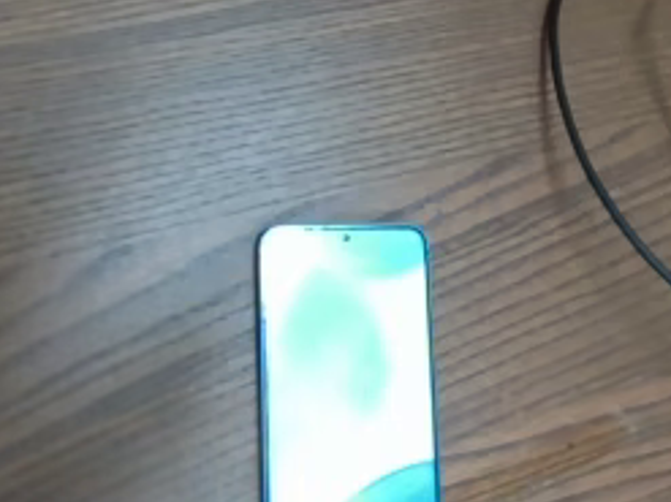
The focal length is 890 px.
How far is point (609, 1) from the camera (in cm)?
45.4
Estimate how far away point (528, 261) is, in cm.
41.6
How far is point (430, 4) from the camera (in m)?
0.425
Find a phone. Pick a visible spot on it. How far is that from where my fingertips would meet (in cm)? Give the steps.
Where the fingertips would meet: pixel (352, 451), depth ~ 9.5 cm
Phone: pixel (343, 275), depth ~ 38.0 cm
Ahead = object depth - fingertip depth = 38.0 - 9.5 = 28.5 cm
Right of the fingertips ~ -0.7 cm
Down from the fingertips ~ 2.5 cm
Distance = sqrt(ahead**2 + right**2 + down**2) = sqrt(28.5**2 + (-0.7)**2 + 2.5**2) = 28.6 cm
